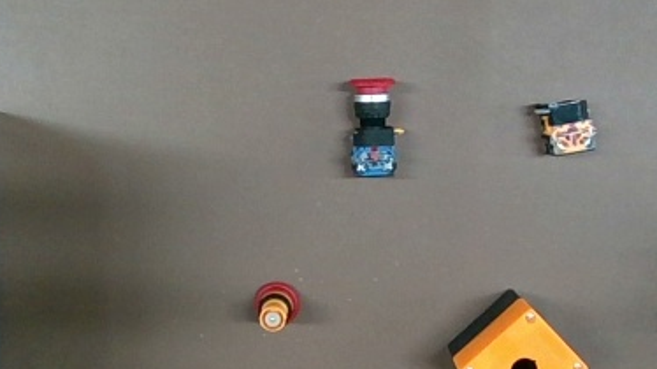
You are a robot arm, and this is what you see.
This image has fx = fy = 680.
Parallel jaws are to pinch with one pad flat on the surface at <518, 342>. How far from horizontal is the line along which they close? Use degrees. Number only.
87
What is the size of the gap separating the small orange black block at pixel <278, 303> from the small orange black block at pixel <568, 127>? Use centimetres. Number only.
24
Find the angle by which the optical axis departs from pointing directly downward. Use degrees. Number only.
6
